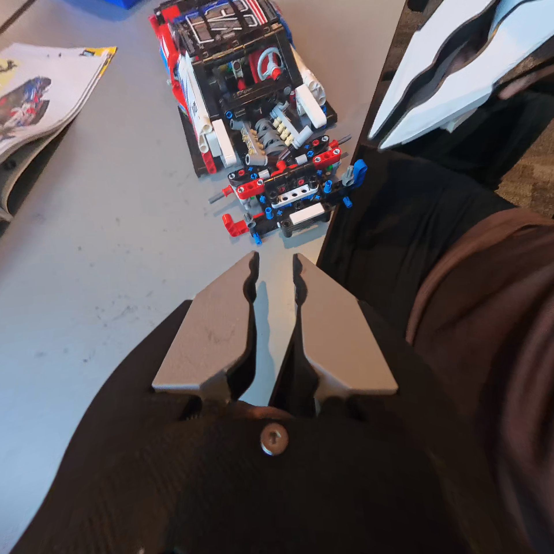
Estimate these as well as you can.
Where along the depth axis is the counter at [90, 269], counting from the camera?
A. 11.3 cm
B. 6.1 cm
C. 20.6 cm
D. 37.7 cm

C. 20.6 cm

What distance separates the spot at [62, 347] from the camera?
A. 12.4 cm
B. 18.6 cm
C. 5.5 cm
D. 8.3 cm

B. 18.6 cm

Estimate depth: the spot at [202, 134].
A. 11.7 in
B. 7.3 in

B. 7.3 in

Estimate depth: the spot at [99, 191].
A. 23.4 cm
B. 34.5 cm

A. 23.4 cm

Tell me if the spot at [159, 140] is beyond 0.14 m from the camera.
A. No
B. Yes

B. Yes

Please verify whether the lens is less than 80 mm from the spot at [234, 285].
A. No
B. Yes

A. No

